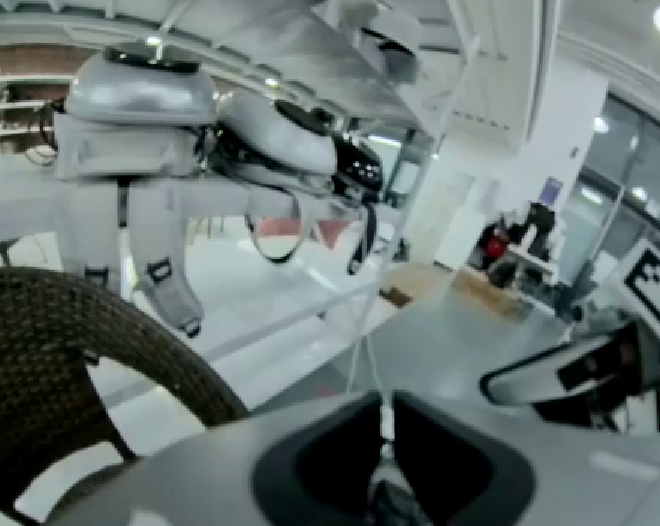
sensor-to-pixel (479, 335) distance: 1.63 m
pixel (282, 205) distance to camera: 0.54 m
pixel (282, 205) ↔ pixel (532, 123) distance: 3.80 m
